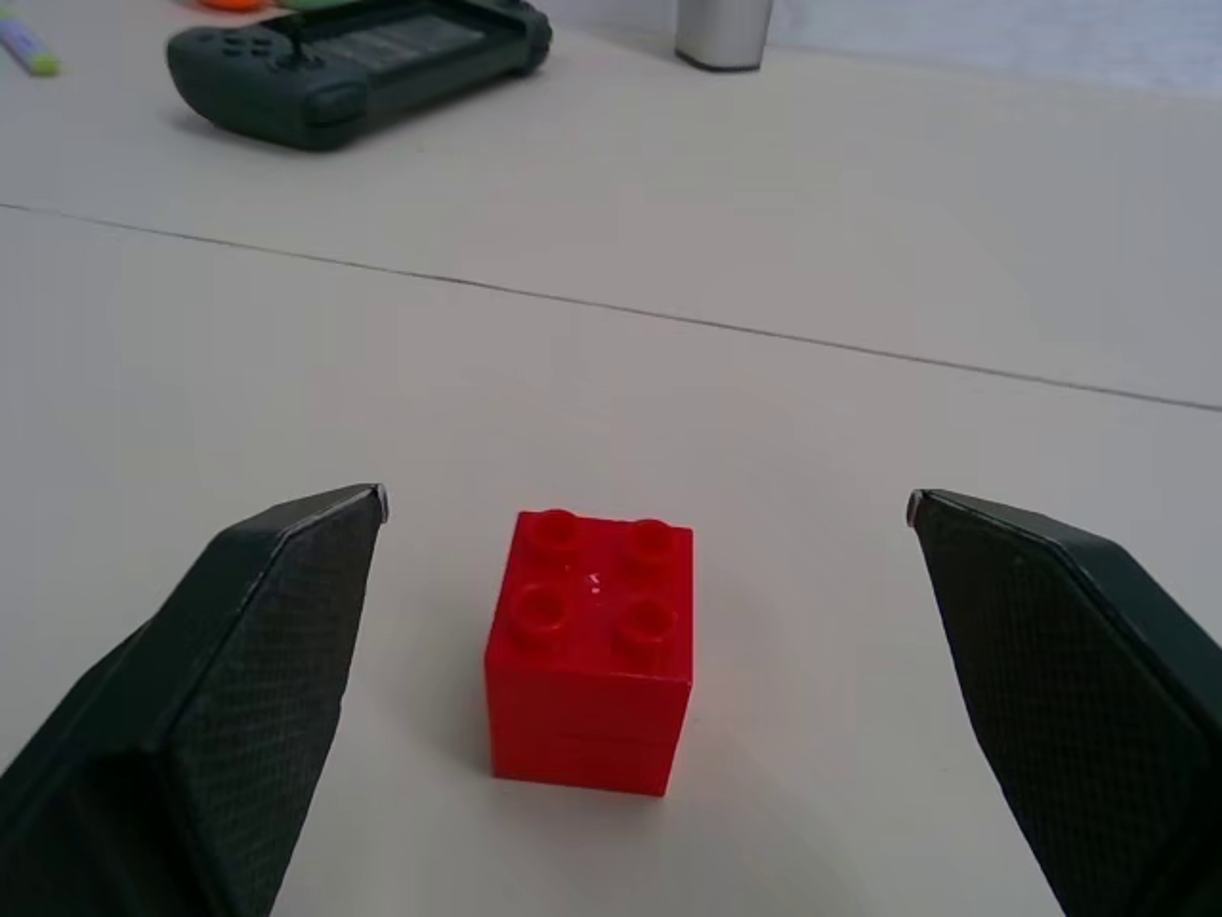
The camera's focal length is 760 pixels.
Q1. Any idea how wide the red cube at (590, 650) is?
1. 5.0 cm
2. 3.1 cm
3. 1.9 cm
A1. 2. 3.1 cm

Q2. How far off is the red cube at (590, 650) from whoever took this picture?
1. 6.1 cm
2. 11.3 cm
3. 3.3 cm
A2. 2. 11.3 cm

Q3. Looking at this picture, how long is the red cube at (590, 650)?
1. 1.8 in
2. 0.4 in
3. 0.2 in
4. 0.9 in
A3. 1. 1.8 in

